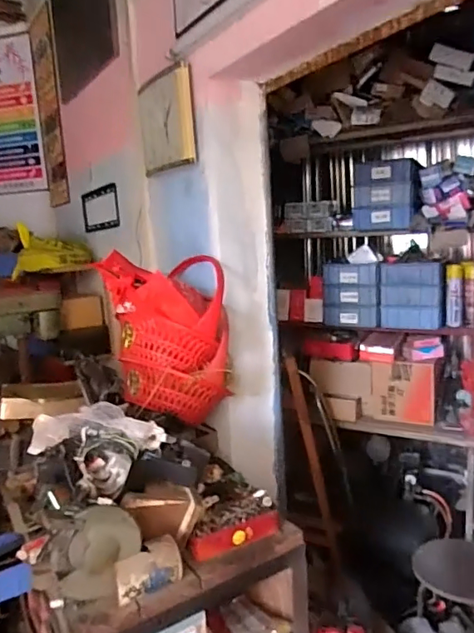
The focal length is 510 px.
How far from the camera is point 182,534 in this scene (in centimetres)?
121.8

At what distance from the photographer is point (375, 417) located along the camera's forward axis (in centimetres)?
227.8

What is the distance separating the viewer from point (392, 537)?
2238mm

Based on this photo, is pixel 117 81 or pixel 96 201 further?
pixel 96 201

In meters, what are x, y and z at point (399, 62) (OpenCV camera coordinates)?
(0.665, -1.036, 2.075)

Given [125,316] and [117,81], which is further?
[117,81]

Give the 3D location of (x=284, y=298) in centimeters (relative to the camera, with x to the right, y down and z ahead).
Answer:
(23.1, -8.6, 244.5)

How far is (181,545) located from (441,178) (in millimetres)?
1586

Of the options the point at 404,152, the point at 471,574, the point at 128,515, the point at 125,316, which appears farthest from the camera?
the point at 404,152

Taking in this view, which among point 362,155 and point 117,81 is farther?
point 362,155

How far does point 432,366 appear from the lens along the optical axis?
2149mm

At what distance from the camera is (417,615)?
1.97 metres

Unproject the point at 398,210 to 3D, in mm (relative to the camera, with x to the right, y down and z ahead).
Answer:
(670, -439, 2101)

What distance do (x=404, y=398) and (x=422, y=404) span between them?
7.8cm

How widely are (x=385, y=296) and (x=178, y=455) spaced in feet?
4.13

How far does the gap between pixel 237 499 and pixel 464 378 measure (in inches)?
55.21

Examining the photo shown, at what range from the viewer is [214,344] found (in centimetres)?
147.1

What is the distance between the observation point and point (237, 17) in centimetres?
138.0

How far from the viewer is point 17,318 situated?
2287 mm

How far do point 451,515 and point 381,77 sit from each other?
2.02 metres

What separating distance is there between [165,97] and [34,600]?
172.7 cm

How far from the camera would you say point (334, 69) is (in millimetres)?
2039

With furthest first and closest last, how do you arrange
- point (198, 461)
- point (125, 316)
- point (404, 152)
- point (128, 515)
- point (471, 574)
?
1. point (404, 152)
2. point (471, 574)
3. point (125, 316)
4. point (198, 461)
5. point (128, 515)
